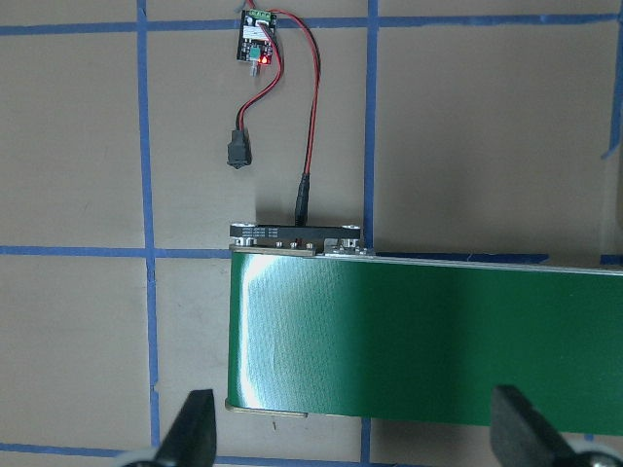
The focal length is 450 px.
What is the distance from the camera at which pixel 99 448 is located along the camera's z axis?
0.527 metres

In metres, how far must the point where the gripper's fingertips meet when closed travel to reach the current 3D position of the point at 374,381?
0.273

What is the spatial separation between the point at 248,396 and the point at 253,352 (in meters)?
0.043

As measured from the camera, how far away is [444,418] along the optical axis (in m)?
0.416

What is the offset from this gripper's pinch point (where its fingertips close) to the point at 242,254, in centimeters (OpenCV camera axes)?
(-7.8, -4.0, 25.5)

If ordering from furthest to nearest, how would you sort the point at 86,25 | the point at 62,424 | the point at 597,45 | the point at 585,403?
the point at 62,424, the point at 86,25, the point at 597,45, the point at 585,403

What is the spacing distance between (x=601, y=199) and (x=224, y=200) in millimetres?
389

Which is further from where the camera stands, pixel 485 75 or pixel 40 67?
pixel 40 67

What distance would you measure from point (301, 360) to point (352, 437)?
145mm

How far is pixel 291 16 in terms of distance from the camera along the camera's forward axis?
1.496 feet

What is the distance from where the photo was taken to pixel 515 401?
5.17 inches

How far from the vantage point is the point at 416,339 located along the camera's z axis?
1.351 ft

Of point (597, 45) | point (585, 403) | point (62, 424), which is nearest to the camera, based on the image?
point (585, 403)

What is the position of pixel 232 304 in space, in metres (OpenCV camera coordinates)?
(-0.077, 0.064, 0.423)

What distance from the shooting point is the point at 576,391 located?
1.330ft

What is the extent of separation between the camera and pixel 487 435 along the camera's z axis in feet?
1.650

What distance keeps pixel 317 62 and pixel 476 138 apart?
0.179 metres

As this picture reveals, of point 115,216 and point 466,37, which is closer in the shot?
point 466,37

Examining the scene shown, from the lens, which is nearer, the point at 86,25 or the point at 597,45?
the point at 597,45

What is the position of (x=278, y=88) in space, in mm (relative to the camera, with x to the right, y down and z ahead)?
(-37, -153, 468)

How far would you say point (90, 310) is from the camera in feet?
1.669

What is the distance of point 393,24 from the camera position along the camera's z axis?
45.3 centimetres

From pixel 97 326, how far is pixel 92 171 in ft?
0.569

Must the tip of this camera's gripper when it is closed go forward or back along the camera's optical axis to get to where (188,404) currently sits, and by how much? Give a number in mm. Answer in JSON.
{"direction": "back", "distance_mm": 26}

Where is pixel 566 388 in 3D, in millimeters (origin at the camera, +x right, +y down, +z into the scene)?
(227, 138, 406)

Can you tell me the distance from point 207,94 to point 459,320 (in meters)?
0.338

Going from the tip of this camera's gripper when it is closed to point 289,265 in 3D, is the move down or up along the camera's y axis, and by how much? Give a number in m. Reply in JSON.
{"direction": "up", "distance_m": 0.030}
